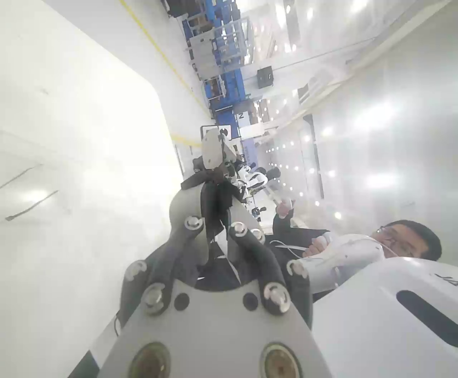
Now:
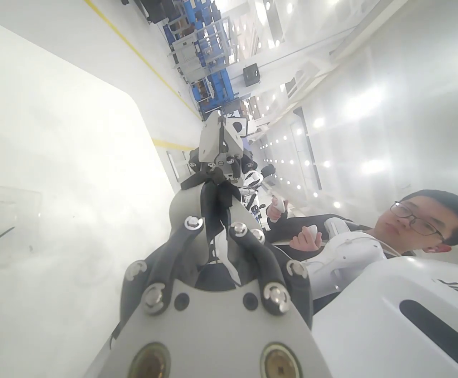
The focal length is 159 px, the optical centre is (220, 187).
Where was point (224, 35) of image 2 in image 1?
[241, 35]
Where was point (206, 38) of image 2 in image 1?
[224, 36]
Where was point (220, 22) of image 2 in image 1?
[239, 21]
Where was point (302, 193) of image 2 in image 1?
[303, 201]
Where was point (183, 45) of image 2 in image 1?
[200, 41]
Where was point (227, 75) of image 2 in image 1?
[241, 75]
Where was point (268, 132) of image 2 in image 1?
[275, 137]
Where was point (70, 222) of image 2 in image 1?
[98, 194]
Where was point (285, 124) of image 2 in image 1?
[293, 129]
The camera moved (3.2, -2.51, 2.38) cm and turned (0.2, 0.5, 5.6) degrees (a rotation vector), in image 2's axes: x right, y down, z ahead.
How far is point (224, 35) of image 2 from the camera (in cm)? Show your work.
Match in image 1: (241, 35)
Lens distortion: small
Without the rotation = (241, 35) rotated by (-0.2, -0.5, -5.6) degrees = (225, 35)
Parallax in x = 225 − 224 = 1 px, too small to triangulate
Estimated depth ≈ 444.0 cm
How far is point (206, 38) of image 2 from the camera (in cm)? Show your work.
Match in image 1: (224, 36)
Lens distortion: small
Without the rotation = (224, 36) rotated by (-0.2, -0.5, -5.6) degrees = (208, 37)
Parallax in x = 208 − 206 = 2 px, too small to triangulate
Estimated depth ≈ 434.5 cm
